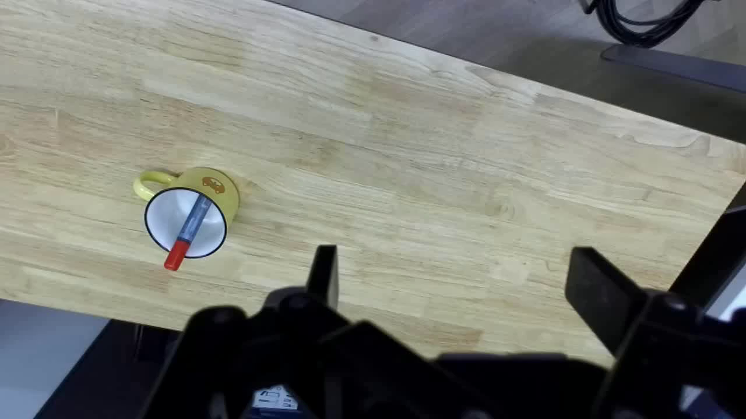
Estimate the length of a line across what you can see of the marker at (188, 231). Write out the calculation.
Physical size ≈ 9.7 cm
Edges: (169, 269), (206, 197)
Size in pixels = √((206 − 169)² + (269 − 197)²) = 81 px
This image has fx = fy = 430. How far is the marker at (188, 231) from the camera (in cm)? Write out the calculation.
Distance from the camera = focal length × physical size / size in pixels = 430 × 9.7 / 81 = 51.5 cm
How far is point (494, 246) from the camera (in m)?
0.642
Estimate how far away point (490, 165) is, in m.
0.585
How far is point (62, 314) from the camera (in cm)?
130.4
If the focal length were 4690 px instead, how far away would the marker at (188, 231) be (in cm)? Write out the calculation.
Distance from the camera = focal length × physical size / size in pixels = 4690 × 9.7 / 81 = 561.6 cm
